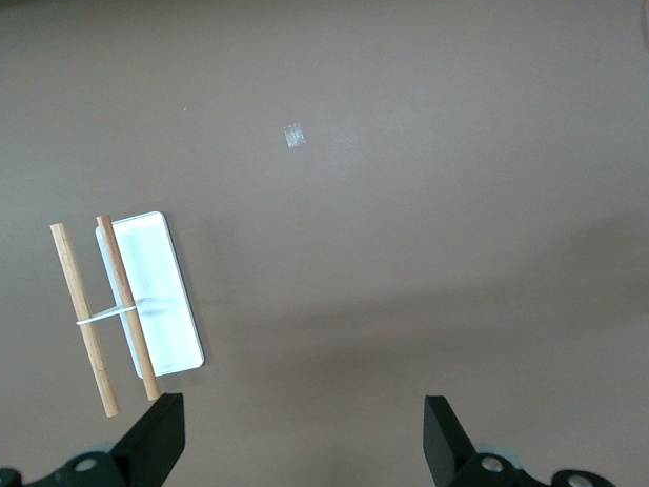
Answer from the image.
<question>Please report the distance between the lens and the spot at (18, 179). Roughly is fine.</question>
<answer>About 24 inches</answer>
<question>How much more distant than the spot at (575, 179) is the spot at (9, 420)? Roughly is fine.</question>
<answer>About 4 inches</answer>
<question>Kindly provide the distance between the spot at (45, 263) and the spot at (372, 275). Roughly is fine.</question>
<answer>About 20 inches</answer>
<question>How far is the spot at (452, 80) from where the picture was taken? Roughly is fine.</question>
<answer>About 22 inches</answer>
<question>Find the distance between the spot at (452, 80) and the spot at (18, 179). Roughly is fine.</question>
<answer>About 26 inches</answer>
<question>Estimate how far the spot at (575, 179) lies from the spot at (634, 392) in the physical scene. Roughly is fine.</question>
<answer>About 13 inches</answer>
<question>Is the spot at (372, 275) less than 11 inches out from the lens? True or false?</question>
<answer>False</answer>
